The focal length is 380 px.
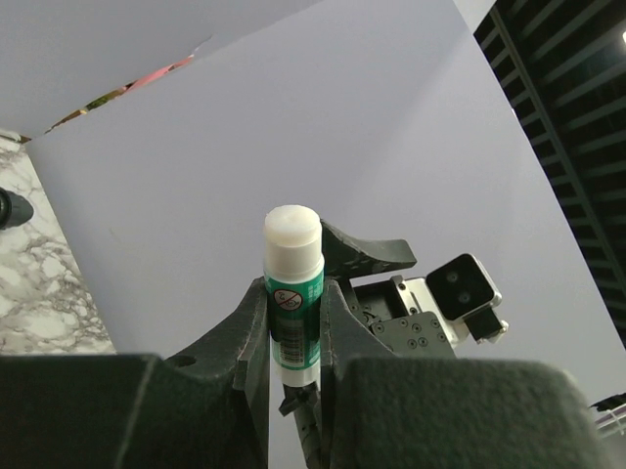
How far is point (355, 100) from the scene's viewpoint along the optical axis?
79.2 cm

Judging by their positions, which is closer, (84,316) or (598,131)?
(84,316)

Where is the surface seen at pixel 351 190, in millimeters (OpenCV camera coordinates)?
(72, -101, 790)

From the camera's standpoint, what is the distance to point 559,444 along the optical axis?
0.099 ft

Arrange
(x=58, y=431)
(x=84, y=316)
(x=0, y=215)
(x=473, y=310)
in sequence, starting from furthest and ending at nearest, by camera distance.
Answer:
(x=84, y=316)
(x=0, y=215)
(x=473, y=310)
(x=58, y=431)

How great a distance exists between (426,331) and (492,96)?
688 millimetres

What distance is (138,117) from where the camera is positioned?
0.822 m

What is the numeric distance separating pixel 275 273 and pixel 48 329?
0.685 metres

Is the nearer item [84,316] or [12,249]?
[12,249]

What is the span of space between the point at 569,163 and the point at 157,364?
305.5cm

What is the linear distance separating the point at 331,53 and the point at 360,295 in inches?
26.44

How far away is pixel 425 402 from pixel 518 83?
10.281 feet

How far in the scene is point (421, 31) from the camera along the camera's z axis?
2.574 feet

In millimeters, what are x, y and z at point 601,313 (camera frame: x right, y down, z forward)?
(571, 149, 760)

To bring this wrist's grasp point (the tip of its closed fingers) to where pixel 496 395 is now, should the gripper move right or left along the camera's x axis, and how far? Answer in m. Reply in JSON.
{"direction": "right", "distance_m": 0.022}

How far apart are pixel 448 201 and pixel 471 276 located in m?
0.529

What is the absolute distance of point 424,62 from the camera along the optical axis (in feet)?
2.570

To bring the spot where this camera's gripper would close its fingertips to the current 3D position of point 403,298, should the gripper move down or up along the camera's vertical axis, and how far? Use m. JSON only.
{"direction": "down", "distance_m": 0.024}

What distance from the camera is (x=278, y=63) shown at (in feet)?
2.639

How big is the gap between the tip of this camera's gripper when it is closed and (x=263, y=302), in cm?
3.4

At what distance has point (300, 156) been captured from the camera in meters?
0.798

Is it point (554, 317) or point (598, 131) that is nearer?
point (554, 317)

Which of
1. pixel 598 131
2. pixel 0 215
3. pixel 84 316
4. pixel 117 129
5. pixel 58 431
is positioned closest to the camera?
pixel 58 431

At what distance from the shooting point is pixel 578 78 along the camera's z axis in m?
2.206

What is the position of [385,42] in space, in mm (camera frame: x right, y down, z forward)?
(144, -408, 789)

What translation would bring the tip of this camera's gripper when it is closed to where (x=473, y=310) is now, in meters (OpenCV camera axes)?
(0.120, 0.032, 0.125)

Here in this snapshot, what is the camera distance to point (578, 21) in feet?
6.782
